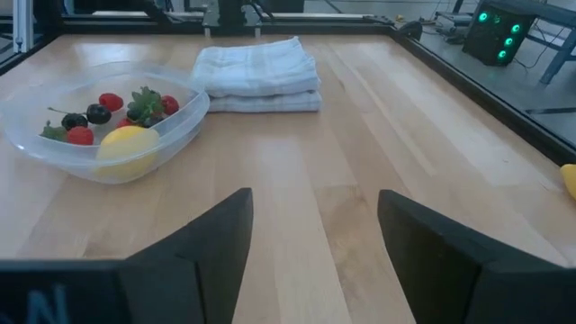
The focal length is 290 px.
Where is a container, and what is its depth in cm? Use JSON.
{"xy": [103, 121], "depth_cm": 33.3}
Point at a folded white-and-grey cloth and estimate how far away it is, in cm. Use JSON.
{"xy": [259, 74], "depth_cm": 38.1}
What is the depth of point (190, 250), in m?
0.07
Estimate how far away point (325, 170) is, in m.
0.30
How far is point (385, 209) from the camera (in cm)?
10.1
